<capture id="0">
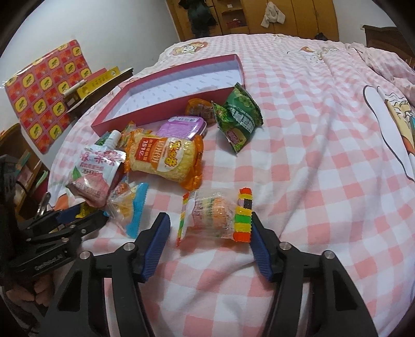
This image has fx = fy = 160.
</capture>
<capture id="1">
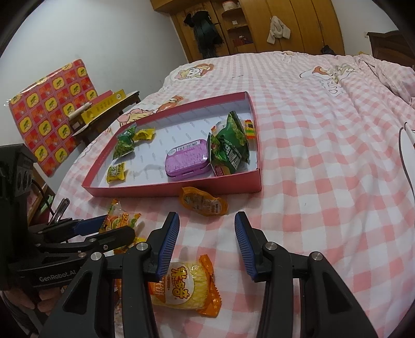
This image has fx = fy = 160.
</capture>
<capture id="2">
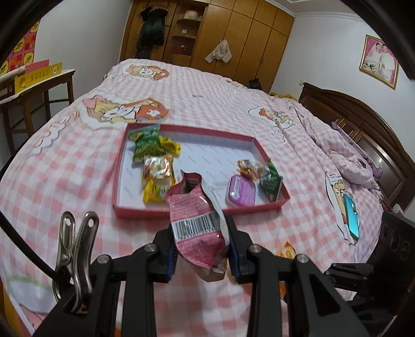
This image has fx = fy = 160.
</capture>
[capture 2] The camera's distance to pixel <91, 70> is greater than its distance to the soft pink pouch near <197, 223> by 1.396 m.
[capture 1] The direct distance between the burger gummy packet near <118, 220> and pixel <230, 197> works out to 0.127 m.
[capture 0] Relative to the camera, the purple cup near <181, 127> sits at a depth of 0.179 m.
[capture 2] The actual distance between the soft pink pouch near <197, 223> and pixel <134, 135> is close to 0.222 m.
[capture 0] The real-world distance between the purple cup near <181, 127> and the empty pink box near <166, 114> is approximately 0.053 m.
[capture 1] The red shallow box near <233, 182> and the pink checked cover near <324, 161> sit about 0.106 m from each other.
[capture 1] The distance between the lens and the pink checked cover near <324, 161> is 0.140 m.
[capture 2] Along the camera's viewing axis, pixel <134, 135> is 0.251 m out.
